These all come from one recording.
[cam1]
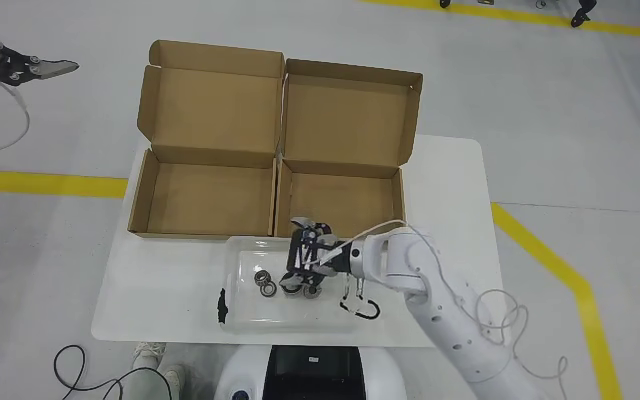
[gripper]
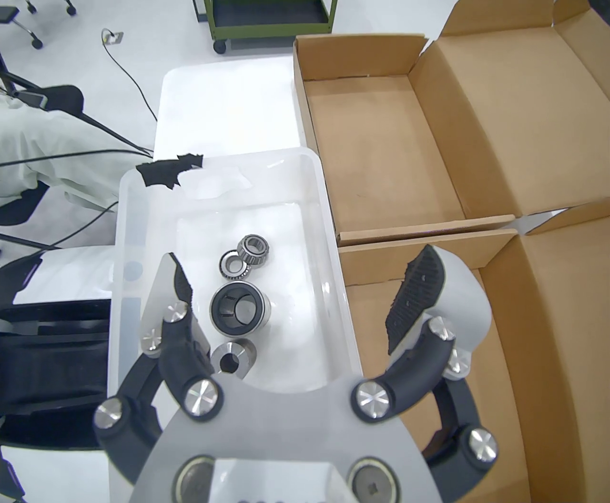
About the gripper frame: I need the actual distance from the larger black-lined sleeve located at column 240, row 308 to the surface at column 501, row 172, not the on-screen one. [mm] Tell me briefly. Looks like 332 millimetres.
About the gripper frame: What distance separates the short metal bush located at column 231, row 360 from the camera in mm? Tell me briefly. 210 millimetres, roughly.
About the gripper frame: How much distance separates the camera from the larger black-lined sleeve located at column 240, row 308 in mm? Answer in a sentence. The larger black-lined sleeve located at column 240, row 308 sits about 221 millimetres away.
